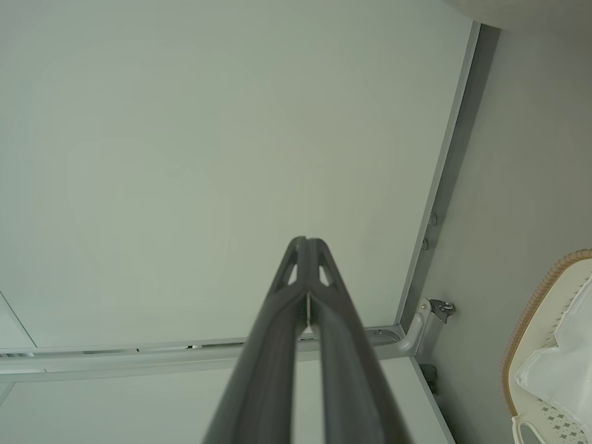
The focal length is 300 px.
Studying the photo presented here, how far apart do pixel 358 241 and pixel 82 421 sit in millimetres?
841

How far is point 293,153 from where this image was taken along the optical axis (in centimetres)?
69.6

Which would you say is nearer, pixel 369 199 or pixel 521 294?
pixel 521 294

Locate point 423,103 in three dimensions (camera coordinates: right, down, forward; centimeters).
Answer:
(28.0, -26.1, 66.1)

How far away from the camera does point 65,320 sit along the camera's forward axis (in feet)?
2.892

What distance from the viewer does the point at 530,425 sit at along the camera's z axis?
1.347ft

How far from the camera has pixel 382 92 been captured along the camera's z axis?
25.36 inches

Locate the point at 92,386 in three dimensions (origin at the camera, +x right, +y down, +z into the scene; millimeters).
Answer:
(-557, 450, 814)

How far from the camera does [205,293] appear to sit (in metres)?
0.875

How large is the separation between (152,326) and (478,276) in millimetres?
918

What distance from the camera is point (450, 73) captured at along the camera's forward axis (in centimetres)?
63.3

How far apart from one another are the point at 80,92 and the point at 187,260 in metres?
0.444

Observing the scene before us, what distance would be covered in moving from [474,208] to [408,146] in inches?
8.73

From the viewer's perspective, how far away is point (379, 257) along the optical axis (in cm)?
87.5

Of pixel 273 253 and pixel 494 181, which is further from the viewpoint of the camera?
pixel 273 253

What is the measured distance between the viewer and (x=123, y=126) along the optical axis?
62.8 centimetres

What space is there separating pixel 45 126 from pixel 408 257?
0.936 metres

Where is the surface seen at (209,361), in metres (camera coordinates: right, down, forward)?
(-0.257, 0.416, 0.905)

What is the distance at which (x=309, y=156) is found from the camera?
0.704 m

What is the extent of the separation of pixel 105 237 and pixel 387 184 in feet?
2.345

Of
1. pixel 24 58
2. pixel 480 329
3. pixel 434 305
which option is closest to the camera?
pixel 24 58

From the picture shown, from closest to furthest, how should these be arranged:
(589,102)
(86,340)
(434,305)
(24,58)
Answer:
(589,102) < (24,58) < (434,305) < (86,340)

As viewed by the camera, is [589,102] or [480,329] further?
[480,329]
